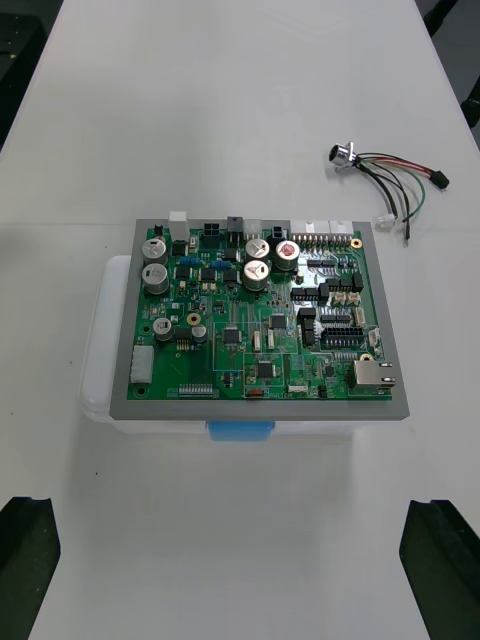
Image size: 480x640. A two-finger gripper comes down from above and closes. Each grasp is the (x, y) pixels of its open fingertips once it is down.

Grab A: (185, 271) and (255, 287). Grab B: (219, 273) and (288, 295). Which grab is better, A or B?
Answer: B

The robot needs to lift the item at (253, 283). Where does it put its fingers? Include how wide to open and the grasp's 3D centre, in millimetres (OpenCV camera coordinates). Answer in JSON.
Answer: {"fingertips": [[255, 230], [261, 311]], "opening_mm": 72, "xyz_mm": [18, -39, 294]}

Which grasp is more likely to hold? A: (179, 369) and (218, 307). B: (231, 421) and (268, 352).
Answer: A

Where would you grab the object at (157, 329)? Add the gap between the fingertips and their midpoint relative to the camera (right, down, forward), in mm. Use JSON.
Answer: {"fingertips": [[179, 356], [183, 310]], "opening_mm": 34, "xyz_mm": [-36, 8, 270]}

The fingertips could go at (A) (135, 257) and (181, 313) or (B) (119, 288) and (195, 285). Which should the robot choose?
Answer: B

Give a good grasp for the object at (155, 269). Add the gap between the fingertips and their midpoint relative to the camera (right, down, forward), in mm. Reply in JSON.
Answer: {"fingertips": [[115, 288], [199, 280]], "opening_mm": 60, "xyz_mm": [-56, -27, 286]}

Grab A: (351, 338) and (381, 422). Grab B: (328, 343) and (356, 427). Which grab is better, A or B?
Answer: A

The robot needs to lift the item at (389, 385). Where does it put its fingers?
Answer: [[364, 351], [373, 408]]

